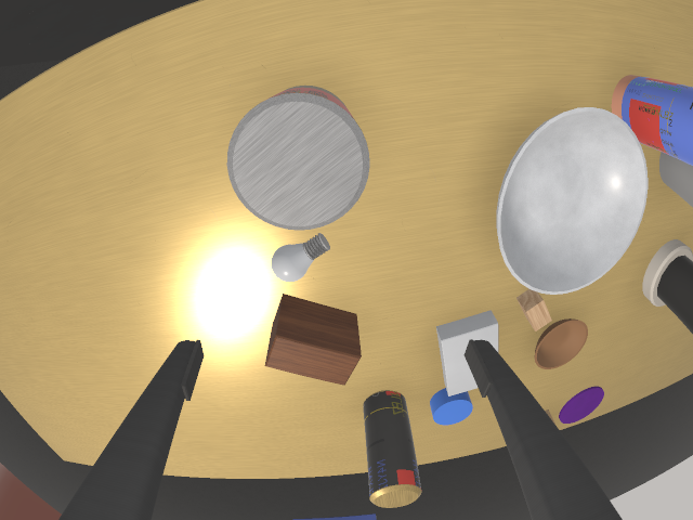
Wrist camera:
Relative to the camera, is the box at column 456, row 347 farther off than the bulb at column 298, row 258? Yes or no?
Yes
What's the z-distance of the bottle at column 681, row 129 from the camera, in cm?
Around 19.0 cm
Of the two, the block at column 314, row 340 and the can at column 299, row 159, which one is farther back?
The block
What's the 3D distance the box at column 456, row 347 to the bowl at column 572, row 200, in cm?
Around 18.7 cm
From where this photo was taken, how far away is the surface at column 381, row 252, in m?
Around 0.332 m
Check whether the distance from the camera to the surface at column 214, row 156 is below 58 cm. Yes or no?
Yes
